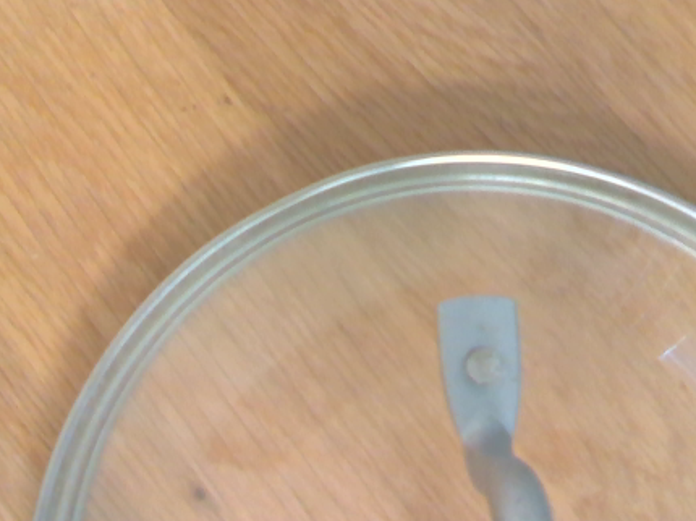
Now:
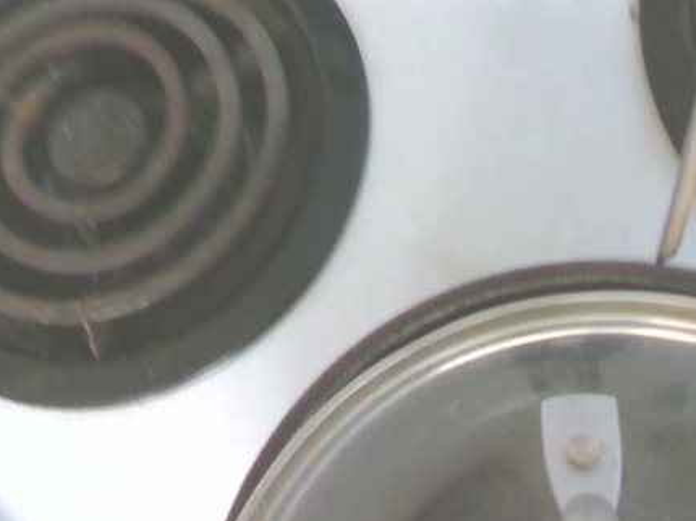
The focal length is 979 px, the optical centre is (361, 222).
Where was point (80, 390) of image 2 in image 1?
out of view
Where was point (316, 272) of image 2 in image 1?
out of view
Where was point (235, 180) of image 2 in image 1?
out of view
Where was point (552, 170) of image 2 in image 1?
out of view
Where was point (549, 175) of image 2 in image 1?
out of view
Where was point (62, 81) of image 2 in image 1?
out of view
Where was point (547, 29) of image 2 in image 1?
out of view
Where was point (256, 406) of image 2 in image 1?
out of view
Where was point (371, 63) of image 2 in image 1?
out of view
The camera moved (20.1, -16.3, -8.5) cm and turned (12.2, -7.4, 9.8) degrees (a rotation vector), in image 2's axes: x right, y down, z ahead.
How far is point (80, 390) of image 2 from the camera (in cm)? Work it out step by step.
Same point in image 1: out of view, so can't triangulate
Depth by eye ~ 31.3 cm
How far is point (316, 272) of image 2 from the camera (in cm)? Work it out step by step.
Same point in image 1: out of view, so can't triangulate
Depth by eye ~ 31.2 cm
